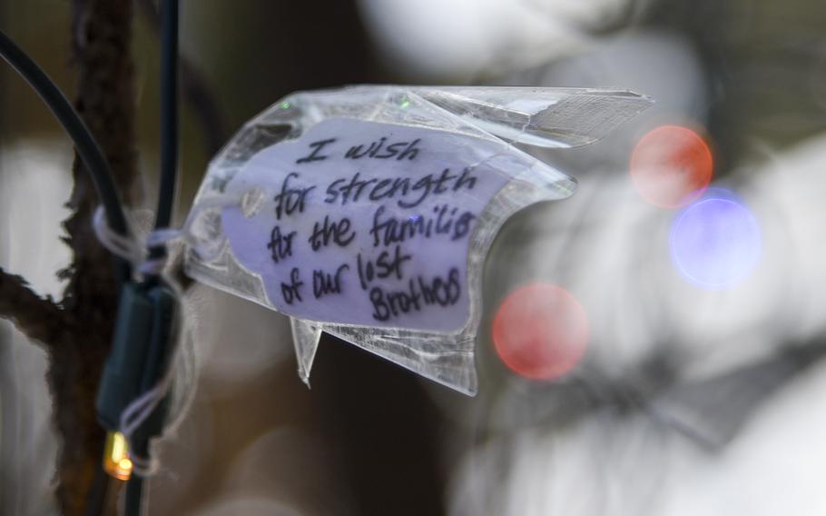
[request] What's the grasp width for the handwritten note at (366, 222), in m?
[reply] 0.042 metres
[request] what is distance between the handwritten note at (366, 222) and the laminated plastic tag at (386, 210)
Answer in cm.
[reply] 0.4 centimetres
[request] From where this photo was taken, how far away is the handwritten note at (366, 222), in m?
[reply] 0.195 metres
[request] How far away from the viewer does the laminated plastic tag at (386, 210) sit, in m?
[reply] 0.193 metres
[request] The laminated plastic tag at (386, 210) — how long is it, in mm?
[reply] 81 millimetres
